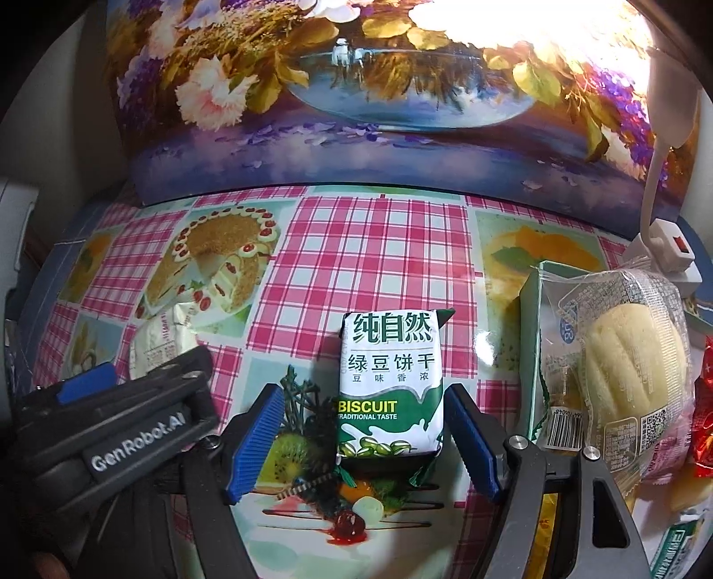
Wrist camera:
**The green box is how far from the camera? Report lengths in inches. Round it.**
4 inches

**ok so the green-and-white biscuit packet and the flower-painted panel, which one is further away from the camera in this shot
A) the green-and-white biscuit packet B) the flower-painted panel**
B

